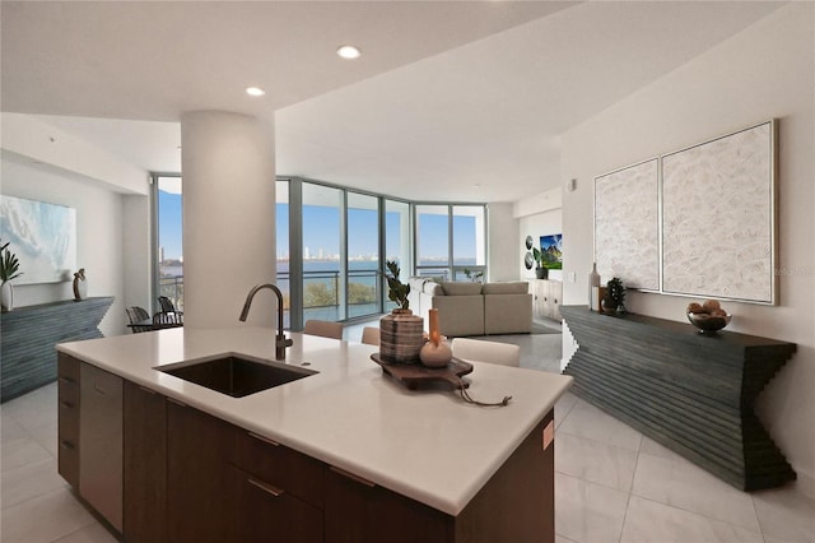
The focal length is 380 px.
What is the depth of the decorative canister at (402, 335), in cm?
148.4
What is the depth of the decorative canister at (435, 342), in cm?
140.5
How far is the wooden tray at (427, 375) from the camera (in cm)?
136.0
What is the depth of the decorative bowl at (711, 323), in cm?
238.7
